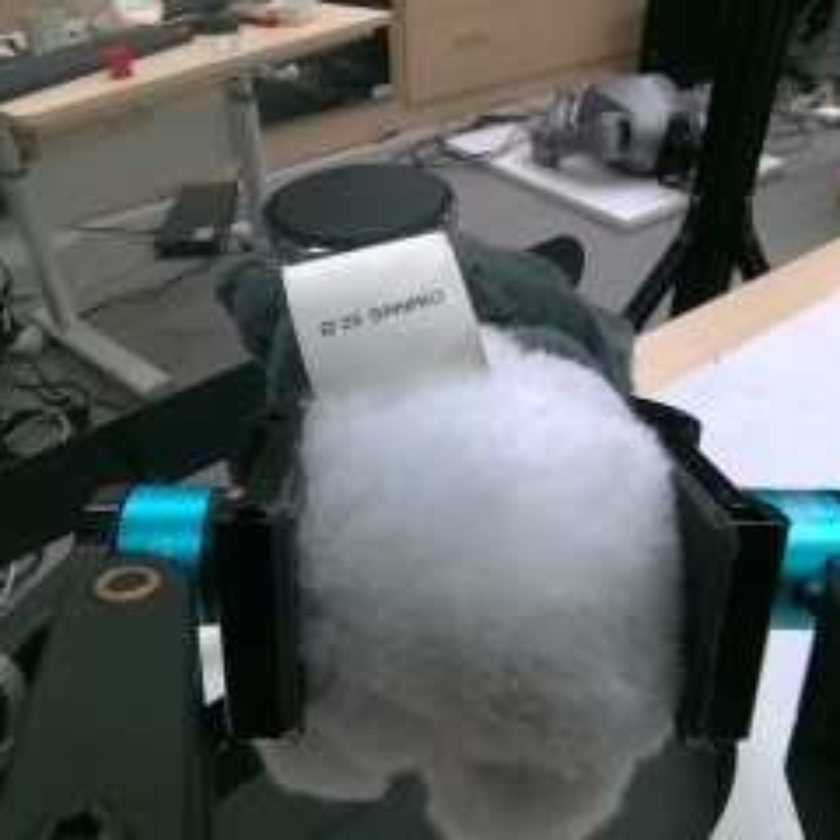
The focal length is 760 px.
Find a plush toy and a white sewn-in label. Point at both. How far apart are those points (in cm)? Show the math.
Plush toy: pixel (488, 551), depth ~ 7.8 cm
White sewn-in label: pixel (414, 299), depth ~ 9.4 cm
Gap across the image ~ 2.9 cm
Depth gap = 9.4 - 7.8 = 1.6 cm
Total distance = sqrt(gap across the image**2 + depth gap**2) = sqrt(2.9**2 + 1.6**2) = 3.3 cm
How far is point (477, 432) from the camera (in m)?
0.085
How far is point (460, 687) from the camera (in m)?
0.077
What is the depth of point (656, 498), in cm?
8.4
